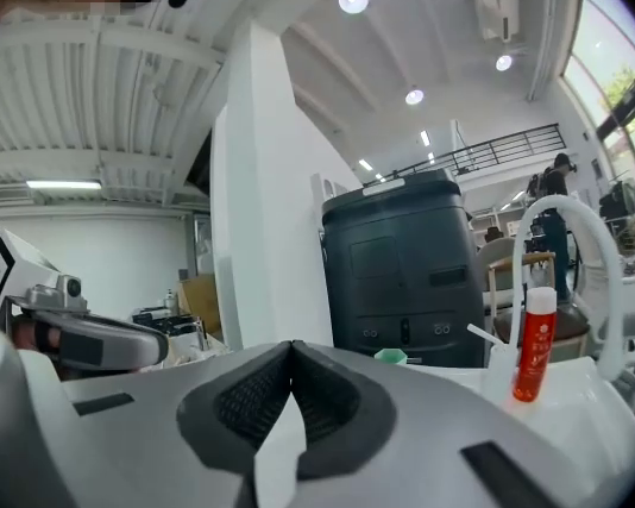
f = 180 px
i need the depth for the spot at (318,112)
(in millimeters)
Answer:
4217mm.
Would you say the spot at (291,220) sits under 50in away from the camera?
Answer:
Yep.
